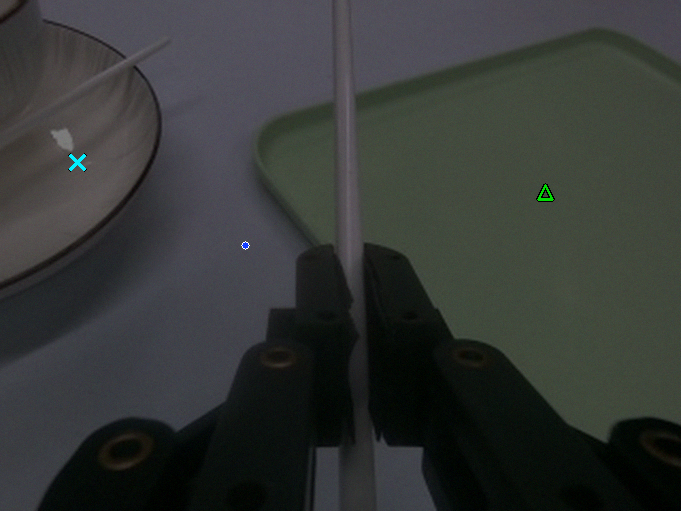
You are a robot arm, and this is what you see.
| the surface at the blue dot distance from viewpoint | 20.7 centimeters |
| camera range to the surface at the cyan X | 20.4 centimeters |
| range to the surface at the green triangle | 27.6 centimeters |
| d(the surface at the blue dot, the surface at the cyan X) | 8.8 centimeters |
